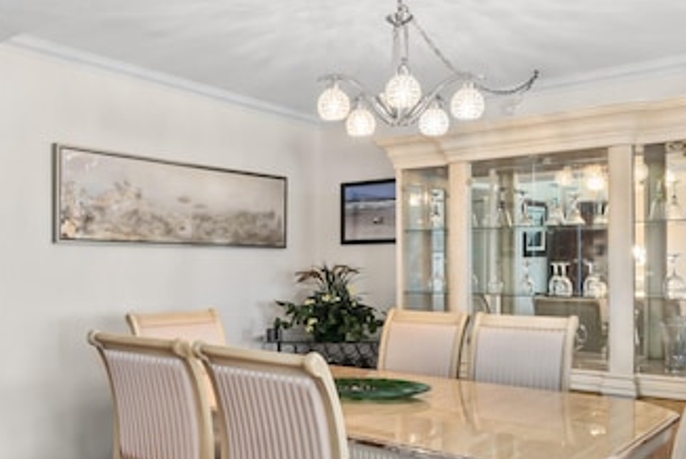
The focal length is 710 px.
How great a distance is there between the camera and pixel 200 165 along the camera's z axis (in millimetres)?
4309

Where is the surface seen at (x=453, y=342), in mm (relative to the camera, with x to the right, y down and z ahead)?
(514, 530, 3286)

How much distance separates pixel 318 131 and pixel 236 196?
1003mm

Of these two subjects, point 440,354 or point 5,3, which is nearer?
point 5,3

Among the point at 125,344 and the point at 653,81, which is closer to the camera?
the point at 125,344

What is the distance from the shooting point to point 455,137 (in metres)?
4.06

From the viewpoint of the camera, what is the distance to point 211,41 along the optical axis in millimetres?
3467

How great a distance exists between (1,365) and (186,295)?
3.83ft

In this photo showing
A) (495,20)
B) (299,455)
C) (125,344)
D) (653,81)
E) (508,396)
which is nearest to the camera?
(299,455)

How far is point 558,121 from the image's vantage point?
3.71m

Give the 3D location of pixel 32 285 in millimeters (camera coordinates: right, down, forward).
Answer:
(-1526, 277, 3424)

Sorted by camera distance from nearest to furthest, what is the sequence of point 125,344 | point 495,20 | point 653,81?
1. point 125,344
2. point 495,20
3. point 653,81

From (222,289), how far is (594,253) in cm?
220

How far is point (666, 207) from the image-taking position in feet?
11.7

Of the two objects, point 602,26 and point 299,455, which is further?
point 602,26

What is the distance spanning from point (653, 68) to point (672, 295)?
1.24 m

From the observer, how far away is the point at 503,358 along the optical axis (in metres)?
3.09

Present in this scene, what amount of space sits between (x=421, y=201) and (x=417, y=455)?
8.49 feet

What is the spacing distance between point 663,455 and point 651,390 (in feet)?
2.42

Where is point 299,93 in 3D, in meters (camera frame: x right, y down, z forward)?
(-0.27, -0.84, 4.48)

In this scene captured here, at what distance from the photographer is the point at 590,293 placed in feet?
12.4

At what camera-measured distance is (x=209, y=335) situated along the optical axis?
11.5 feet

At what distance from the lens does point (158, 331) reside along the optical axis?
3.29 metres
